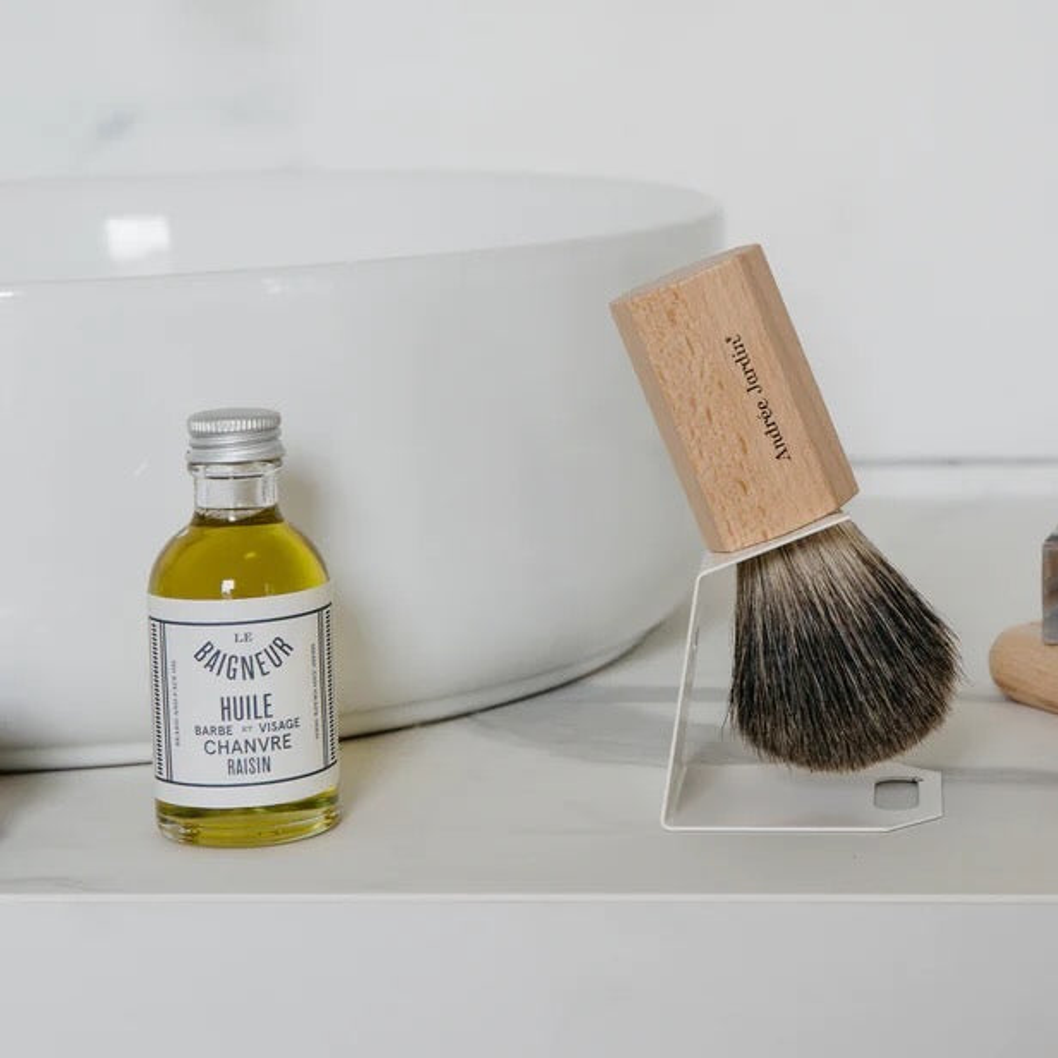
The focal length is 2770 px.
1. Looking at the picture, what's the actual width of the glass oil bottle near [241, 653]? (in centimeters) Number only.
3.8
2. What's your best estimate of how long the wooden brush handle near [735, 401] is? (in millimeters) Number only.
61
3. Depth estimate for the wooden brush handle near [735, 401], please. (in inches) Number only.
23.4
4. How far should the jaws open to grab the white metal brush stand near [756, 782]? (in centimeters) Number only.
5.9
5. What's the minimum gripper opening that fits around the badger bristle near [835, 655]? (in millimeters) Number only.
49
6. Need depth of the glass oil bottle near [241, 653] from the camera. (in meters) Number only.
0.585
